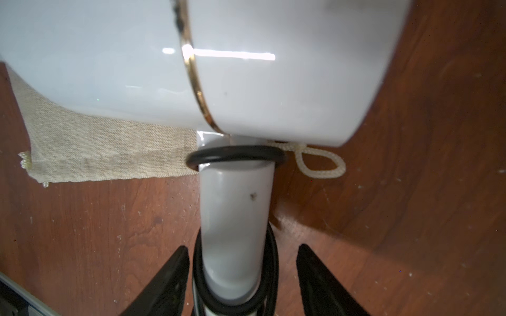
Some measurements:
Depth-wise, along the approach, the beige cloth bag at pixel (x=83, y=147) lies in front of the fingers by 2.6 in.
Lining the jaws up with the beige cloth bag requires a translation of 5.1 in left and 1.2 in up.
